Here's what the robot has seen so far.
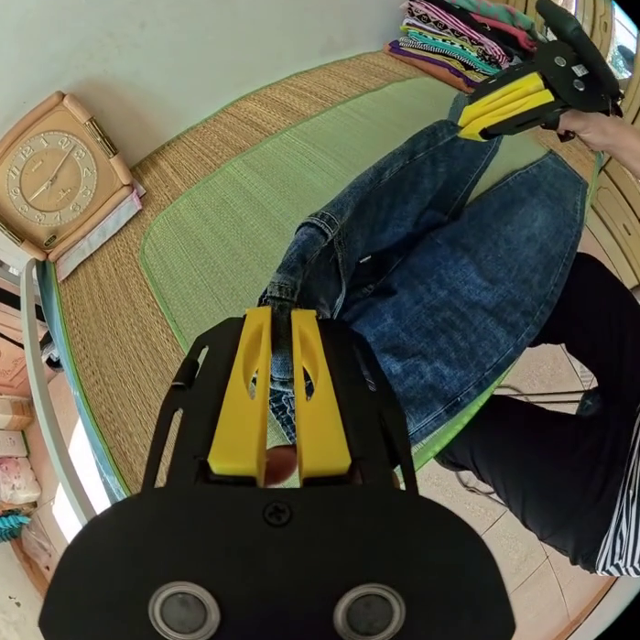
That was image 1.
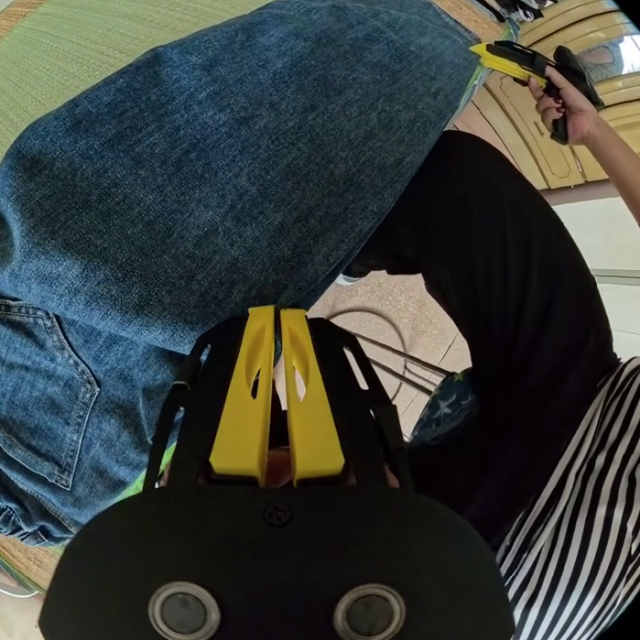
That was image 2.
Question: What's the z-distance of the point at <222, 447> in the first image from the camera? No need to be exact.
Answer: 6 cm

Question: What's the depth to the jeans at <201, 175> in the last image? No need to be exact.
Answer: 15 cm

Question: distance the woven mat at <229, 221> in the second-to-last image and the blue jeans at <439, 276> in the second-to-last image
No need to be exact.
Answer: 43 cm

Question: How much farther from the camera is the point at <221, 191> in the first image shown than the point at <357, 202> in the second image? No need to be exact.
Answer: 32 cm

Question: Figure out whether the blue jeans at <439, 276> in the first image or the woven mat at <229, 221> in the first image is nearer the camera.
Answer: the blue jeans

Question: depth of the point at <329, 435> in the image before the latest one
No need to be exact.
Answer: 7 cm

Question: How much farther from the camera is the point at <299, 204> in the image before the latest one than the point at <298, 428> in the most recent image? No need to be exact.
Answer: 44 cm

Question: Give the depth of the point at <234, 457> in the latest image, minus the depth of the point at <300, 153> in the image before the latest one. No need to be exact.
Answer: -49 cm

